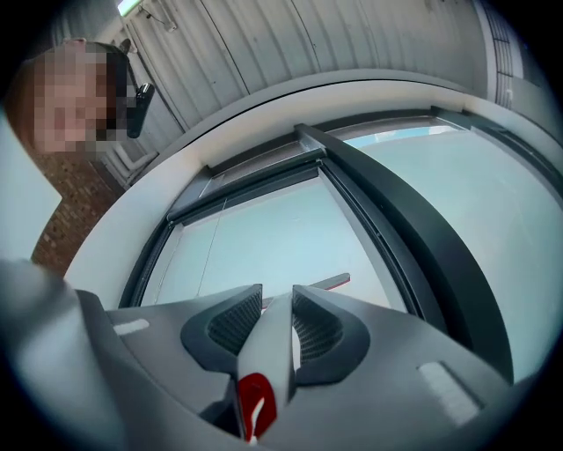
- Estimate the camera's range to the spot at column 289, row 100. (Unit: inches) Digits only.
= 34.5
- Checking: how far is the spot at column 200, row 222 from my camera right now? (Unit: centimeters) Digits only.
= 63.4
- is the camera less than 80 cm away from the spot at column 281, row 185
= Yep
